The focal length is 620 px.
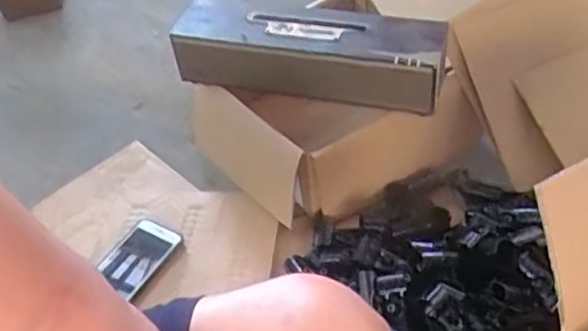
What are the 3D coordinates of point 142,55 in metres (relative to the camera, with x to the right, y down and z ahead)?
(-0.364, -0.264, 1.492)

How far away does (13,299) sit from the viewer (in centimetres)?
29.8

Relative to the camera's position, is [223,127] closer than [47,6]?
Yes

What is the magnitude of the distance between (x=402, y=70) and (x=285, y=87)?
0.591 feet

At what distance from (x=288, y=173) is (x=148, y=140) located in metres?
0.323

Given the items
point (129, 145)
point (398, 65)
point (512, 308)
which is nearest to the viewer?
point (512, 308)

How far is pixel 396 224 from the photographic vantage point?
2.727 feet

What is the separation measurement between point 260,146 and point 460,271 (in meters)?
0.366

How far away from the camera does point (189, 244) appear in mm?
921

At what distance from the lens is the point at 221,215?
94.3 cm

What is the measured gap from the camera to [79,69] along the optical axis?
4.674 feet

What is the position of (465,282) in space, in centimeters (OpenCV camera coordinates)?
(20.4, 13.9, 73.9)

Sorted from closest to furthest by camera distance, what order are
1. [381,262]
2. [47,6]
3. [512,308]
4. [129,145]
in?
1. [512,308]
2. [381,262]
3. [129,145]
4. [47,6]

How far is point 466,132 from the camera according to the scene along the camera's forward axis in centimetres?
99.8

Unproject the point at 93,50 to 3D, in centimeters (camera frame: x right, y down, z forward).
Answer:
(-48.0, -27.5, 148.9)

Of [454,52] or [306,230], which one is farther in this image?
[454,52]

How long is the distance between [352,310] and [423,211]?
0.508 metres

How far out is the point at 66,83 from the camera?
1378mm

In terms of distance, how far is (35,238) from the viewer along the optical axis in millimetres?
316

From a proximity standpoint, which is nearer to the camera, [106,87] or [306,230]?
[306,230]

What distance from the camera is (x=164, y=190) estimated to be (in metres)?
1.015

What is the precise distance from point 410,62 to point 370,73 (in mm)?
57

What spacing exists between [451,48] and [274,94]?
301 mm
